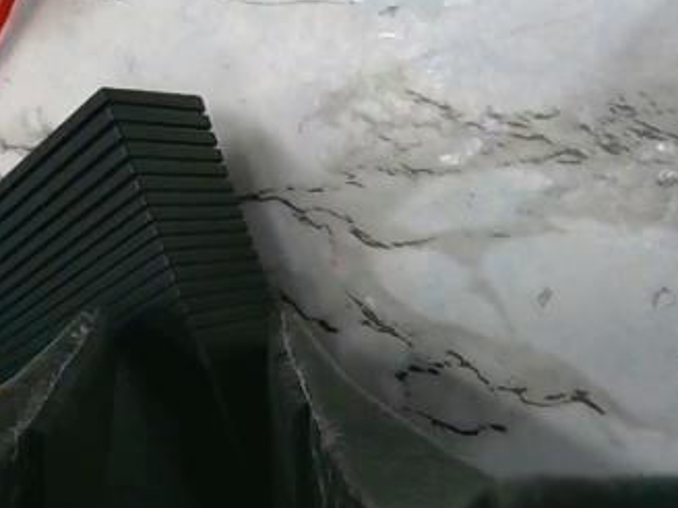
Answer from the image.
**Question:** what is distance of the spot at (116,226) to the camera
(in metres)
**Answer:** That's 0.147 m.

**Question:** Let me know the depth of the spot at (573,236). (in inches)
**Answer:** The spot at (573,236) sits about 5.8 in away.

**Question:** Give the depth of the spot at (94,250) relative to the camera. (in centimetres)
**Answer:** Its depth is about 15.1 cm.

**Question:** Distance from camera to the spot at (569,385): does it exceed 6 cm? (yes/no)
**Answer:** Yes.

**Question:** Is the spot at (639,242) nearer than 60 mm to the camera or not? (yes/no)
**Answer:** No.

